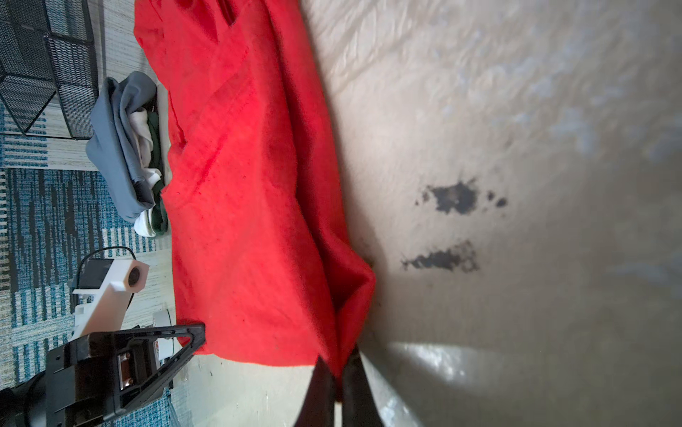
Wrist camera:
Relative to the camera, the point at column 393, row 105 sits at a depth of 81 millimetres.
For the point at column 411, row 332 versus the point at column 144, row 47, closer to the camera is the point at column 411, row 332.
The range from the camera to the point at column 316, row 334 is 84 millimetres.
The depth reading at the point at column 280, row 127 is 102 millimetres.
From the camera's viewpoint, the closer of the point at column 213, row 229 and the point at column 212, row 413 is the point at column 213, row 229.
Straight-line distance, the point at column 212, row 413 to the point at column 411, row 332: 338 millimetres.
